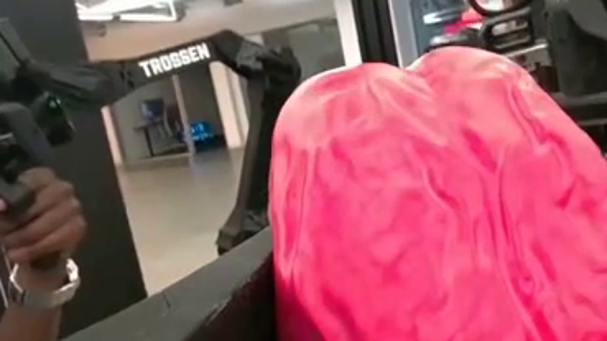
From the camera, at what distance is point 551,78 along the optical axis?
1.019ft

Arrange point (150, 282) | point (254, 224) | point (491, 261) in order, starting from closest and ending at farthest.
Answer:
point (491, 261) → point (254, 224) → point (150, 282)

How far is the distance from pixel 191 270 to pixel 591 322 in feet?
12.558

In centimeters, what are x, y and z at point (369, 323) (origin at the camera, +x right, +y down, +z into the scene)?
(1.0, 2.3, 8.1)

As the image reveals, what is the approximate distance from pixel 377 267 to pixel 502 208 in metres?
0.023

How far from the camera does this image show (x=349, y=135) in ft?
0.299

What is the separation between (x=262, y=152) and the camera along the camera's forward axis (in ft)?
2.545

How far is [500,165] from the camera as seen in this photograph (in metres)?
0.086

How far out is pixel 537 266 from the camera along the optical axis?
80 millimetres

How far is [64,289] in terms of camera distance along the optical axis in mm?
694

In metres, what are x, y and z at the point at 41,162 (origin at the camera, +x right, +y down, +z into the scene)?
(-0.276, -0.010, 0.623)

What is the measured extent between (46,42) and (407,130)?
7.848 ft

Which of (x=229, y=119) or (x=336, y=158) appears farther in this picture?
(x=229, y=119)

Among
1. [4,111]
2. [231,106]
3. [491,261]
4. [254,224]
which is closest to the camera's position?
[491,261]

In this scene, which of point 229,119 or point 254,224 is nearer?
point 254,224

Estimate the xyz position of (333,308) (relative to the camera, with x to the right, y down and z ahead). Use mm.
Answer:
(5, 21, 83)

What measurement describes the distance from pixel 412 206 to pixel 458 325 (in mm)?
20

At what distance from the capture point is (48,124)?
0.637 metres

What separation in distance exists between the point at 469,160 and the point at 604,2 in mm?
268

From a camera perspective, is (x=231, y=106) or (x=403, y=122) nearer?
(x=403, y=122)

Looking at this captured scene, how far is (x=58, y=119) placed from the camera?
0.643m

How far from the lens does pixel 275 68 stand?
2.372ft

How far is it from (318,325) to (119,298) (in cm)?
244.5
